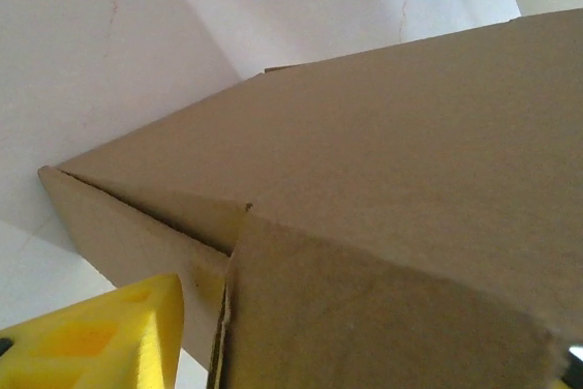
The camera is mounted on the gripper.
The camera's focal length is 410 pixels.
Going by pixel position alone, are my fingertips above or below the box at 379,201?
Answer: below
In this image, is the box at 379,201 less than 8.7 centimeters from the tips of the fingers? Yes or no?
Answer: yes
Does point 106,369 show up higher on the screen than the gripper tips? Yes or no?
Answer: no
